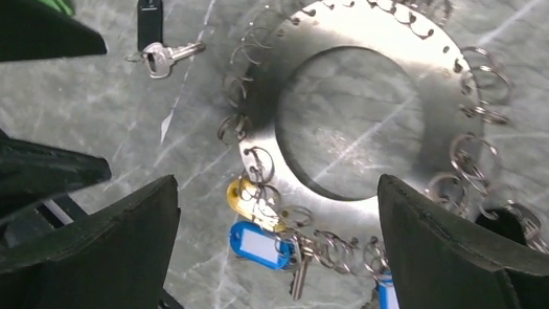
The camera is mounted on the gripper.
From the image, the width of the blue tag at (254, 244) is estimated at 0.8 inches.
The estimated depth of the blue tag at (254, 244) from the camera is 10.4 inches.
